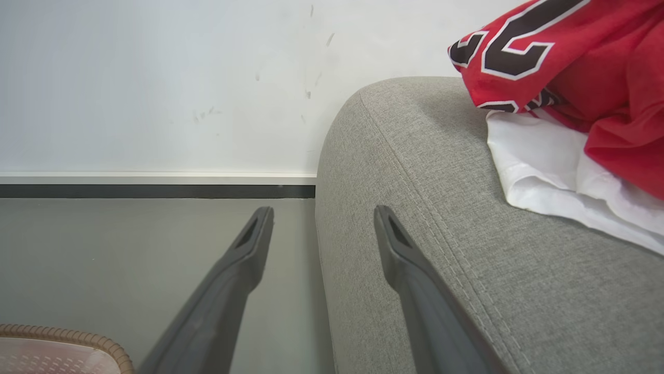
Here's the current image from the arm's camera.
- point <269, 165> camera range: 0.530 meters
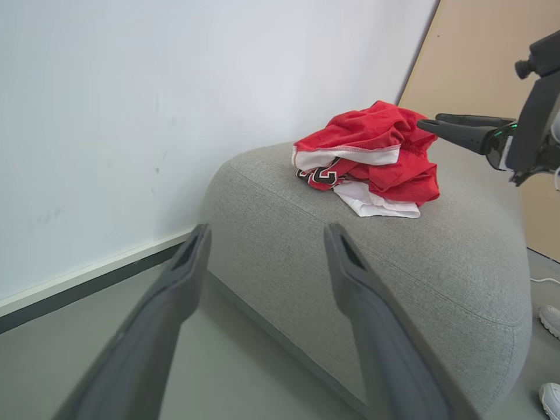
- point <365, 146> camera range: 0.385 meters
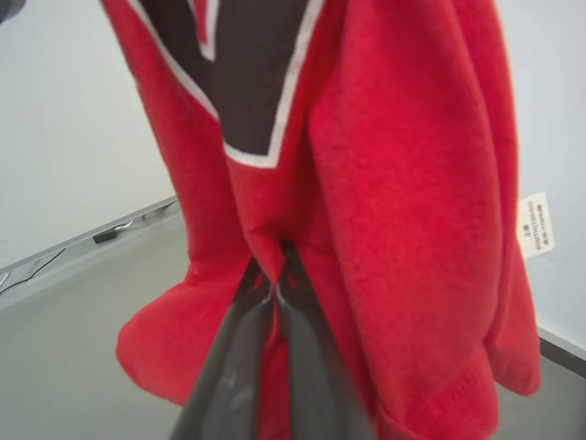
- point <74, 52> camera range: 0.535 meters
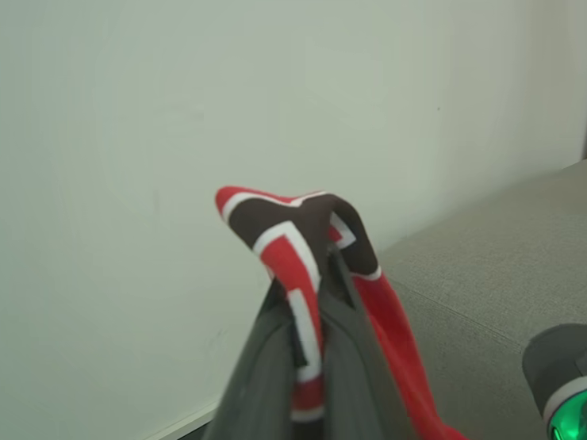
- point <207, 379> camera range: 0.681 meters
